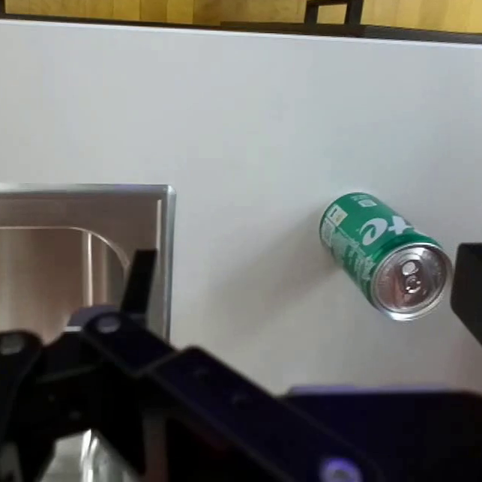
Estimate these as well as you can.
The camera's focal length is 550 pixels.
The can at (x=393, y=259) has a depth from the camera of 343 mm.
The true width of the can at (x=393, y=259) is 53 mm.
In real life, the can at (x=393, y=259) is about 106 mm long.
